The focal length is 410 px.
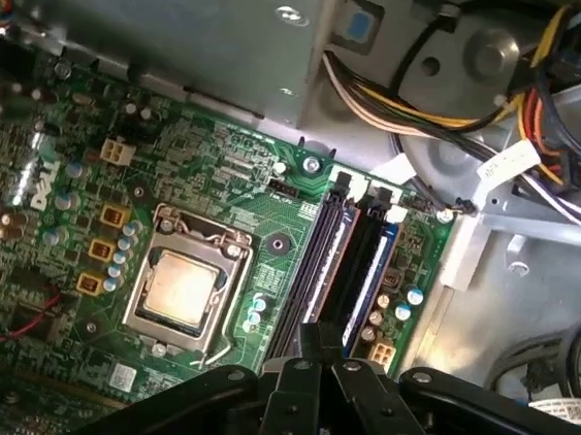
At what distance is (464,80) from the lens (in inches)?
8.36

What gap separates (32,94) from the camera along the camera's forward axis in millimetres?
188

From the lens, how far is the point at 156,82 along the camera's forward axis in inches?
8.16

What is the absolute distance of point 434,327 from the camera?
22.8cm

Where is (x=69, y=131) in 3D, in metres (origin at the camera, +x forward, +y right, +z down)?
(0.201, -0.111, -0.043)

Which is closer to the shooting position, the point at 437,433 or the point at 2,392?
the point at 437,433

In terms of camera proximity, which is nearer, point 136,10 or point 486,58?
point 136,10

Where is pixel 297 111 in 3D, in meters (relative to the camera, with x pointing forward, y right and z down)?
(0.164, 0.003, -0.043)

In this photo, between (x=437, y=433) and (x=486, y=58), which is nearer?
(x=437, y=433)

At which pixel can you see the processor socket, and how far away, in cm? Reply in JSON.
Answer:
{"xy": [184, 290], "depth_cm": 20.2}

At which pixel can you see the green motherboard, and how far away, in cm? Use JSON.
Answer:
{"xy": [212, 167], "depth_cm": 20.4}

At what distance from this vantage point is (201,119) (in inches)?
7.95

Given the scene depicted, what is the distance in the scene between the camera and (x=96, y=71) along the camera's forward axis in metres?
0.199

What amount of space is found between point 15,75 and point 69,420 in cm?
16.2

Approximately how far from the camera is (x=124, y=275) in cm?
20.4

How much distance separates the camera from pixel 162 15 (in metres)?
0.104

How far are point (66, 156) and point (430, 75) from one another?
7.51 inches

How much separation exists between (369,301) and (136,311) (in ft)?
0.381

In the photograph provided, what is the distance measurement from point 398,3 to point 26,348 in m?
0.264
